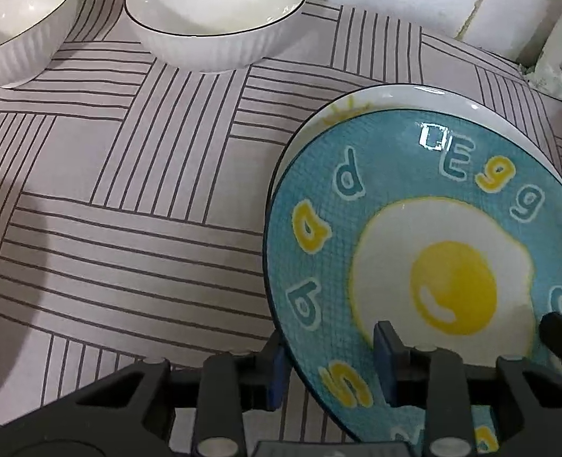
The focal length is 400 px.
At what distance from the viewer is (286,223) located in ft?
0.57

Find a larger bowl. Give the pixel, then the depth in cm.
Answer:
(216, 3), 26.3 cm

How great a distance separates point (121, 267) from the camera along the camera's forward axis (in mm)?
201

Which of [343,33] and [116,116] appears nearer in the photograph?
[116,116]

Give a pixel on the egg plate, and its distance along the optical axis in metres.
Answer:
[433,232], 0.202 metres

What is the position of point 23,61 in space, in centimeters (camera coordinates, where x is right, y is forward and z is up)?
(-17.9, 21.0, 11.3)

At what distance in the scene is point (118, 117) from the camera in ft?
0.79

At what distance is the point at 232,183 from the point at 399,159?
95 mm

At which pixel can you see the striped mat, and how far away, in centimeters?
(115,205), 21.5 centimeters

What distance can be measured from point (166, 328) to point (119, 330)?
0.03 metres

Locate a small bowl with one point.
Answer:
[3,25]

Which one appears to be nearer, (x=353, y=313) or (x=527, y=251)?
(x=353, y=313)

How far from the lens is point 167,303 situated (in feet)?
0.64

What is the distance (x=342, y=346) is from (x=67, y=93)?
0.25 m

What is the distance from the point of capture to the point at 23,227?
0.669 feet

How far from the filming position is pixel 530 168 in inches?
7.91

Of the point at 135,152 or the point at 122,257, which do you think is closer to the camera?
the point at 122,257

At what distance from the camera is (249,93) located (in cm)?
25.6

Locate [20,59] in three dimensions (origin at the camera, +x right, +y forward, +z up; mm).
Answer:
(-179, 208, 113)

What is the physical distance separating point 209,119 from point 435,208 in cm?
14.7

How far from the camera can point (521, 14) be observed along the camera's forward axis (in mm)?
275

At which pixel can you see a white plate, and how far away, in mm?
(407, 96), 217 mm
